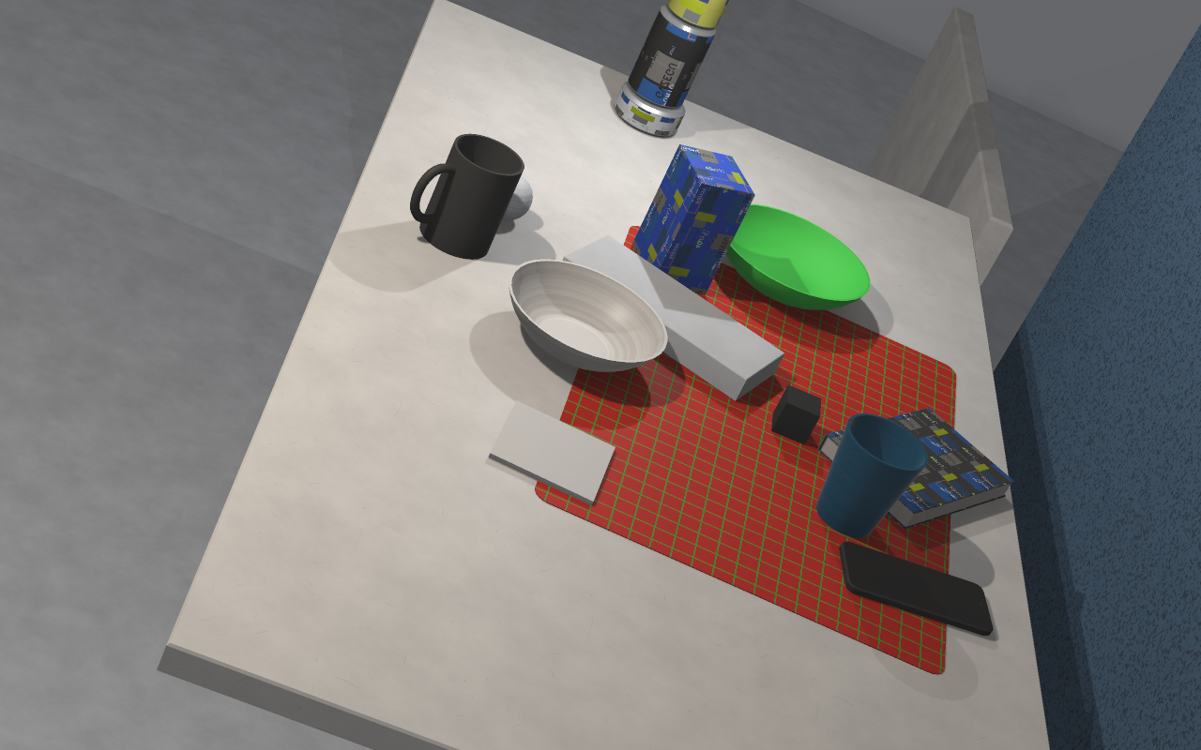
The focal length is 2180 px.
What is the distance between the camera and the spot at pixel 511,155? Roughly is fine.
7 feet
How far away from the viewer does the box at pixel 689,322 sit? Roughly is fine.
7 feet
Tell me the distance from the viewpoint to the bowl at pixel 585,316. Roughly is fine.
7 feet
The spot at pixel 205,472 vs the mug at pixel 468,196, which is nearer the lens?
The mug at pixel 468,196
